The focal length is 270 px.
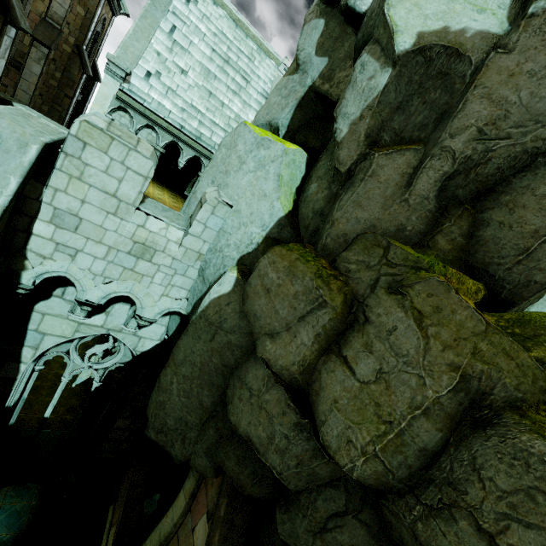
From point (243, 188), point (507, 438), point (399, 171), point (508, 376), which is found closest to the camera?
point (507, 438)

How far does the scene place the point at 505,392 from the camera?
3.02 m

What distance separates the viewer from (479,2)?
4.53 m

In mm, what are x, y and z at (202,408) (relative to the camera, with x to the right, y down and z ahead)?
(-1566, 3009, 6074)

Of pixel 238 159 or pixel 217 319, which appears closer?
pixel 217 319

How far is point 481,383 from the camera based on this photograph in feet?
10.1

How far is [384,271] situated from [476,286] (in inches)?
53.6

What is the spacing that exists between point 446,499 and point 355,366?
1671 millimetres

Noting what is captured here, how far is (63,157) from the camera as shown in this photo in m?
4.61

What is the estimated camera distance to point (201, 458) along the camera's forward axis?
5.93m

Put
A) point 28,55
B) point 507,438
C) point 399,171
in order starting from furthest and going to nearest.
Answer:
point 28,55, point 399,171, point 507,438

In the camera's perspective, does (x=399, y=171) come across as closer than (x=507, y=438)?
No

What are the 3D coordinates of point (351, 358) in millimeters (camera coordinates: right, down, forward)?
(1191, 1308, 4164)

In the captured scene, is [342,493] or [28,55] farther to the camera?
[28,55]

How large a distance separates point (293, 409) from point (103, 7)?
78.1ft

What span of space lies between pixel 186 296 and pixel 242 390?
2.77 metres

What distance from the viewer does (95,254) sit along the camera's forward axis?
18.0 feet

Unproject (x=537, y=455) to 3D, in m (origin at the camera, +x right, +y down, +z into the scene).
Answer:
(2.53, 1.75, 2.62)

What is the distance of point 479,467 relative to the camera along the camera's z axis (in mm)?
2918

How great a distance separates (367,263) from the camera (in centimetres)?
481

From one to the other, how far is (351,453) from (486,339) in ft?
6.81

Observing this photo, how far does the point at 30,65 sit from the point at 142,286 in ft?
56.3

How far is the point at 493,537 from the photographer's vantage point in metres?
2.63
